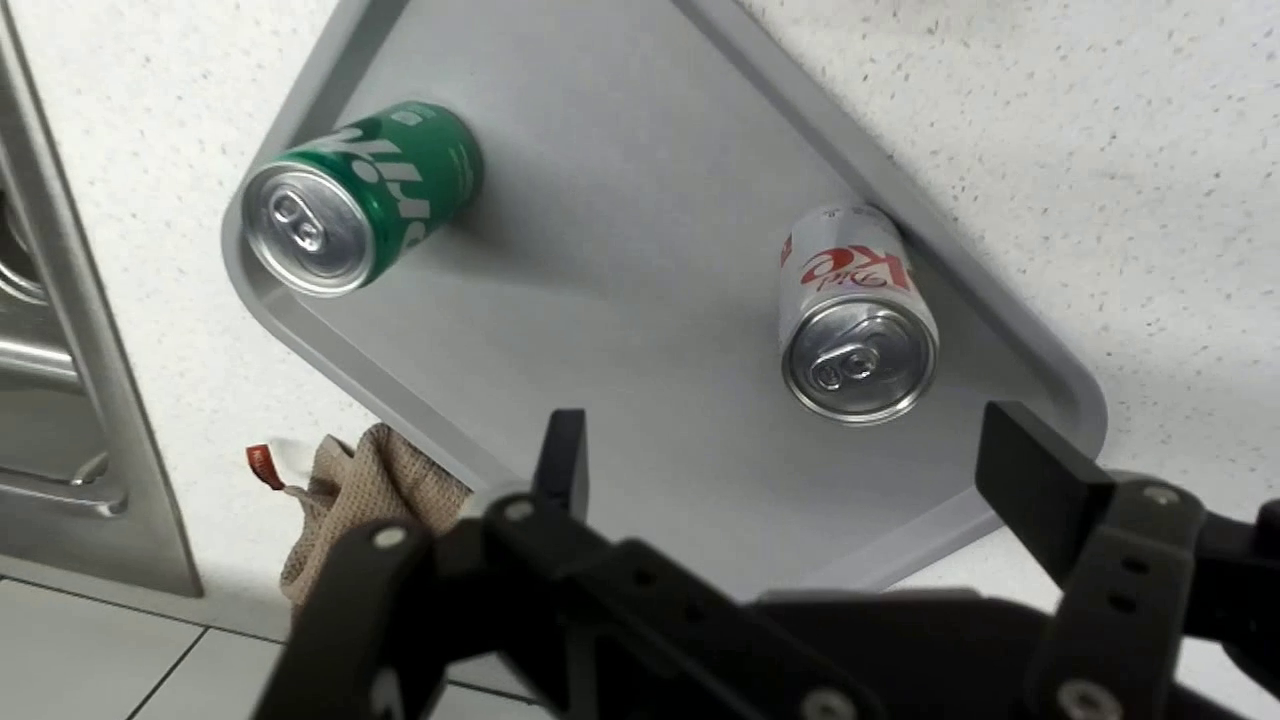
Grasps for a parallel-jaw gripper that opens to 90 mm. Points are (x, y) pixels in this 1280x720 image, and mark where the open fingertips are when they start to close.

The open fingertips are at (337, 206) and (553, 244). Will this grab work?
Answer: No

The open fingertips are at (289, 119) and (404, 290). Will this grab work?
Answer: Yes

